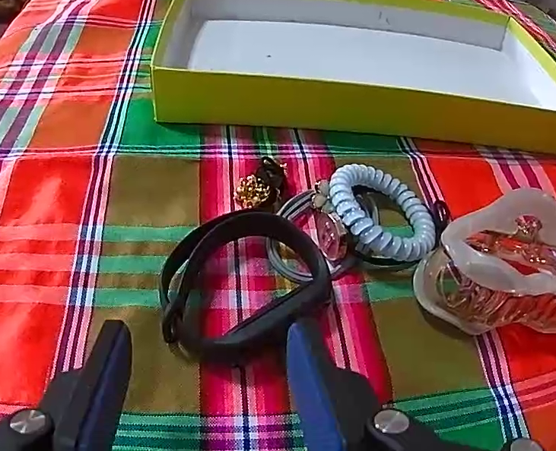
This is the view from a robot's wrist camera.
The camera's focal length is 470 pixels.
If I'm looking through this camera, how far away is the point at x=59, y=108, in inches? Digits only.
9.8
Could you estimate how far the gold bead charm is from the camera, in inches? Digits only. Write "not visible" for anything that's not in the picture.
8.1
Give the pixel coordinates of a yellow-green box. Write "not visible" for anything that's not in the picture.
x=366, y=112
